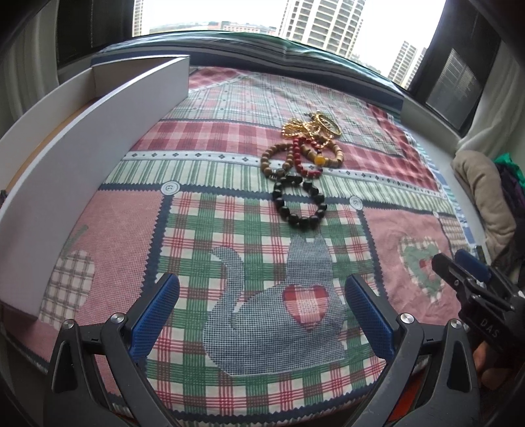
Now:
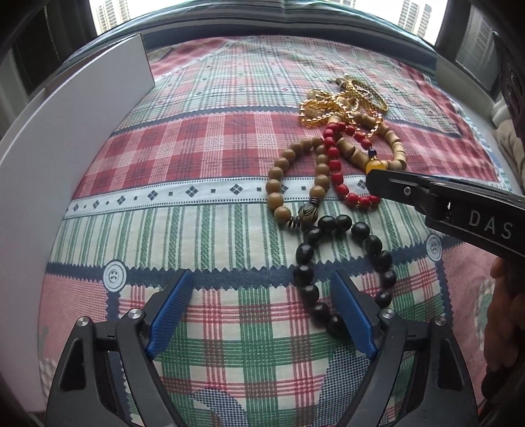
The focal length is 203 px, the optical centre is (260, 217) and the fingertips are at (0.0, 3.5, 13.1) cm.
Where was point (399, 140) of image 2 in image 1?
[341, 150]
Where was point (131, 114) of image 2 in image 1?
[173, 110]
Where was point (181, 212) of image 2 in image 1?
[216, 164]
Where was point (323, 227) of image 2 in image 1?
[287, 178]
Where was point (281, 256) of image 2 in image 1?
[266, 188]
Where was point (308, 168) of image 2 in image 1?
[283, 157]
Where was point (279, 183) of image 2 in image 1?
[267, 159]
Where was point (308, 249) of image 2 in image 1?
[279, 185]
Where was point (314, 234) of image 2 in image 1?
[282, 179]
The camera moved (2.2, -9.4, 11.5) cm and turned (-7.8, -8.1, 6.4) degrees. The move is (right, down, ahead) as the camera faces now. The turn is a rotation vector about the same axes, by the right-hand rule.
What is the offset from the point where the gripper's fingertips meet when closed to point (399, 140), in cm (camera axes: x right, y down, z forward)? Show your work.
Same point in image 1: (341, 150)
Lens distortion: too large to triangulate
Depth by eye ~ 16.2 cm
Right of the camera ~ 14.3 cm
Down from the camera ~ -8.0 cm
From the fingertips = (right, down, depth) - fingertips = (14.3, -8.0, 16.2) - (0.0, 3.5, 13.1) = (14.3, -11.5, 3.1) cm
Is that point where the fingertips would close? no
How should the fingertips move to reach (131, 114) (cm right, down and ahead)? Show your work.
Same point in image 1: (173, 110)
Lens distortion: too large to triangulate
Depth by eye ~ 19.5 cm
Right of the camera ~ -16.5 cm
Down from the camera ~ -13.2 cm
From the fingertips = (right, down, depth) - fingertips = (-16.5, -13.2, 19.5) - (0.0, 3.5, 13.1) = (-16.5, -16.7, 6.4) cm
Is that point where the fingertips would close? no
